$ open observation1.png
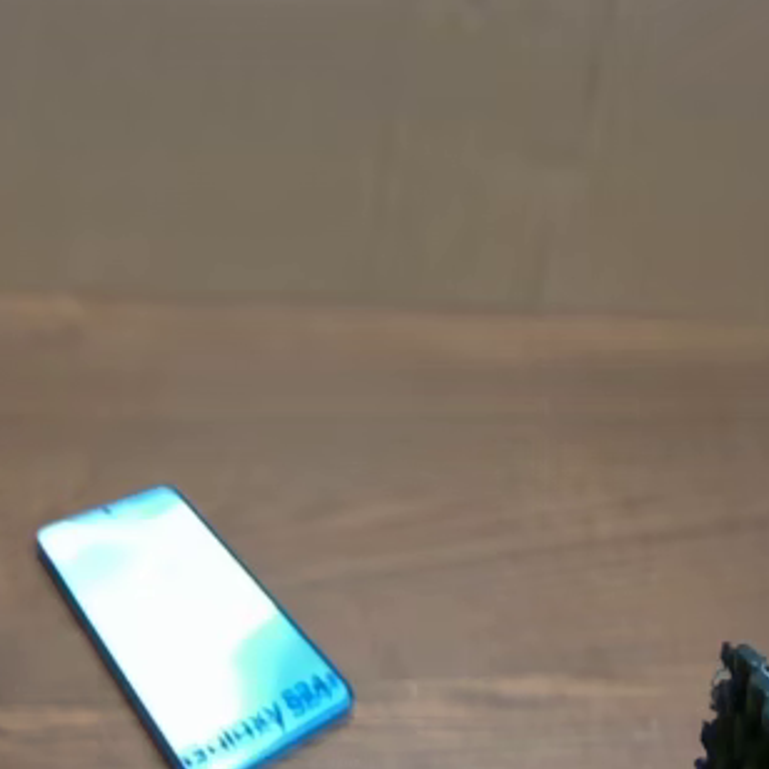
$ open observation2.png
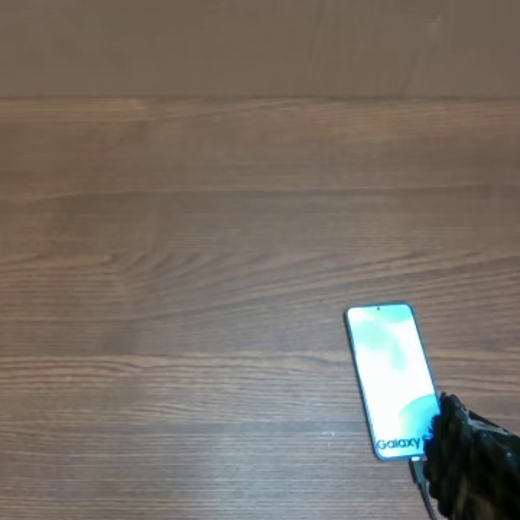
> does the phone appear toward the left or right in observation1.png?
left
